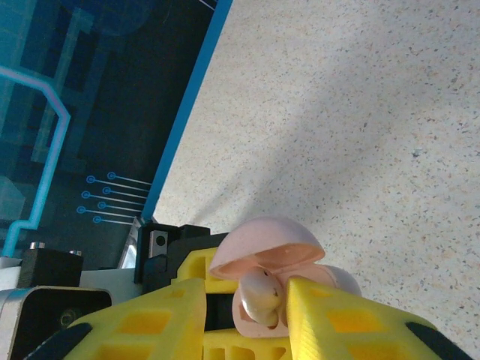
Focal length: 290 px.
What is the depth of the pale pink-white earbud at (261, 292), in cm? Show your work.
Actual size: about 2.0 cm
Endpoints: (255, 267), (269, 326)
Size in pixels = sqrt((269 - 255)^2 + (326 - 267)^2) = 61 px
Depth = focal length * actual size / size in pixels = 290 * 2.0 / 61 = 9.5 cm
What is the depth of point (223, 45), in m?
0.584
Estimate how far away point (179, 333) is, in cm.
6.0
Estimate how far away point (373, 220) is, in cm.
29.2
